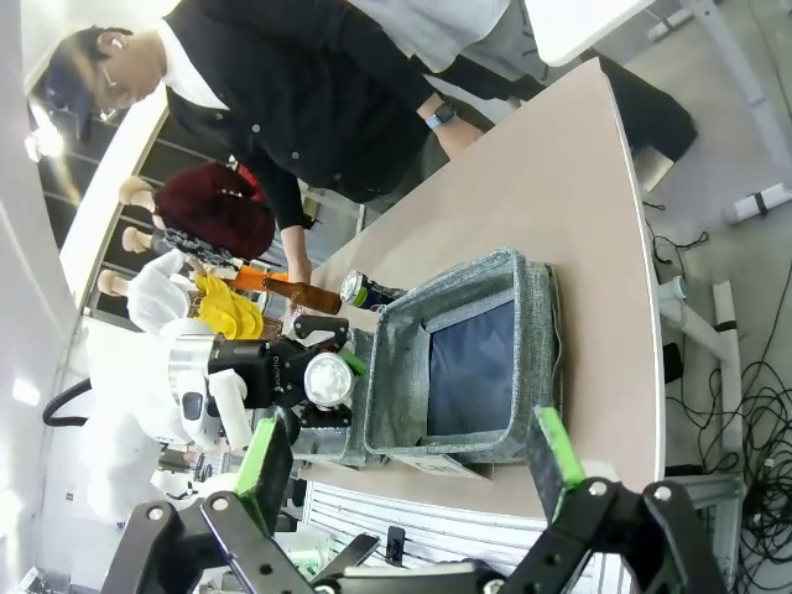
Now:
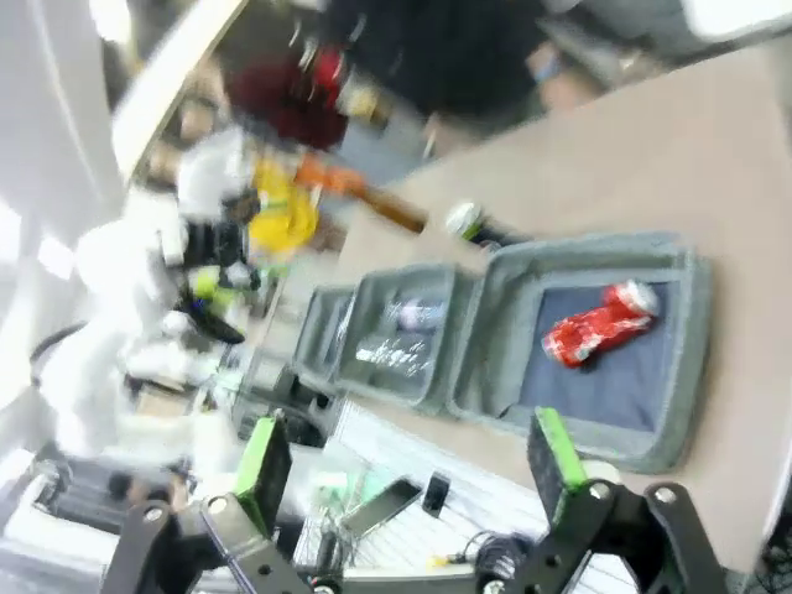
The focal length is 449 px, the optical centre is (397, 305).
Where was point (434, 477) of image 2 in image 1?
[390, 529]
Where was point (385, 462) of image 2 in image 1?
[348, 530]
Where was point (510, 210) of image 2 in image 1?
[402, 276]
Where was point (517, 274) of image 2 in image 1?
[406, 326]
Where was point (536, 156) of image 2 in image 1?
[416, 223]
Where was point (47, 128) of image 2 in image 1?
out of view
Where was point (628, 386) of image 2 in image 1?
[505, 395]
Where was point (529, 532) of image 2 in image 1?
[477, 556]
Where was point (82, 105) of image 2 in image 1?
[29, 240]
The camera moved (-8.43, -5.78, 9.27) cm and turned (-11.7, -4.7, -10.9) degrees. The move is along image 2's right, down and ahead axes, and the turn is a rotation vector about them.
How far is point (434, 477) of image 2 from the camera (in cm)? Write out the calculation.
In image 1: (390, 529)
Lens distortion: too large to triangulate
Depth by eye ≈ 84.2 cm
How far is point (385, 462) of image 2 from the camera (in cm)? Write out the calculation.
In image 1: (348, 530)
Lens distortion: too large to triangulate
Depth by eye ≈ 100.1 cm
